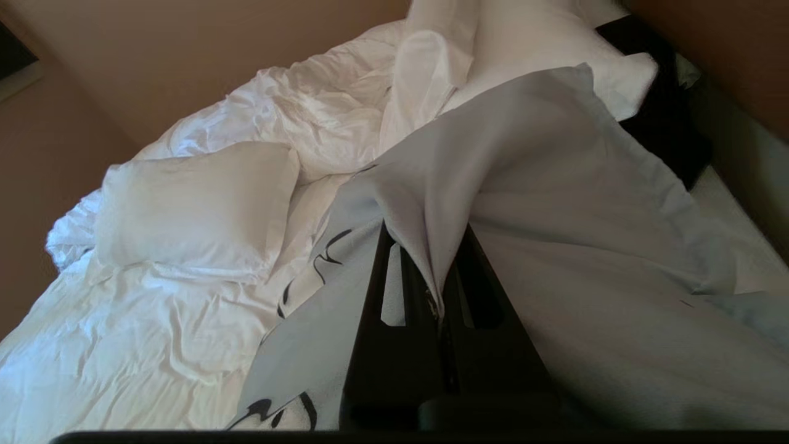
Would a 20 cm slot accommodate the pillow at column 193, row 213 widthwise? Answer yes or no. No.
Give the depth of the pillow at column 193, row 213 relative to the camera. 106.7 cm.
